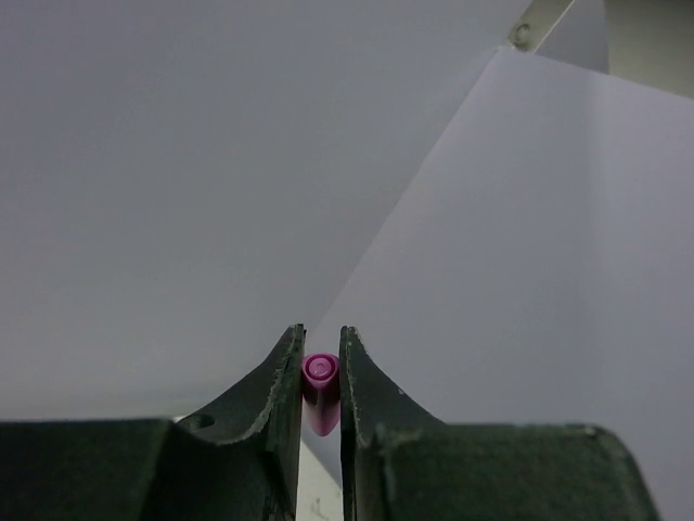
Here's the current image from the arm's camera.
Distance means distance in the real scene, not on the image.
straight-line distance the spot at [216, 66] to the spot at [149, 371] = 496 millimetres.
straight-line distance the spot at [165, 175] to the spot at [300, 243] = 302 millimetres.
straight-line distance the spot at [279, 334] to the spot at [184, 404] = 226 millimetres.
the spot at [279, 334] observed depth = 908 millimetres.
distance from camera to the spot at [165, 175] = 524 millimetres.
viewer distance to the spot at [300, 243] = 783 millimetres.
